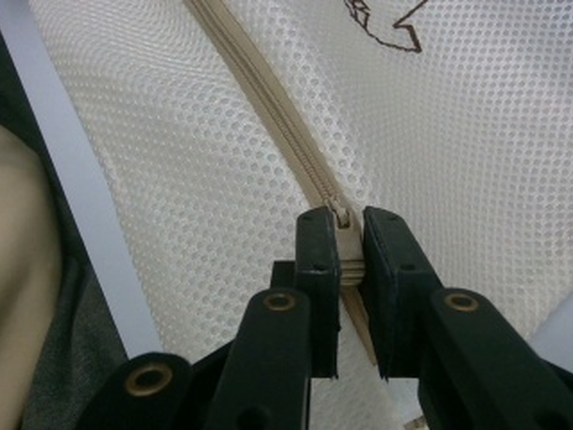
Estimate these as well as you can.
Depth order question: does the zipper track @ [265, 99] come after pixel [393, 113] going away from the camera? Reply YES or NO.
NO
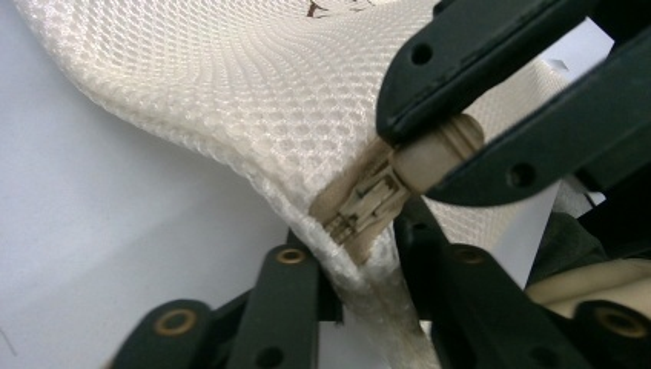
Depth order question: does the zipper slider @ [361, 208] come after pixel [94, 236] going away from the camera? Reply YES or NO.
NO
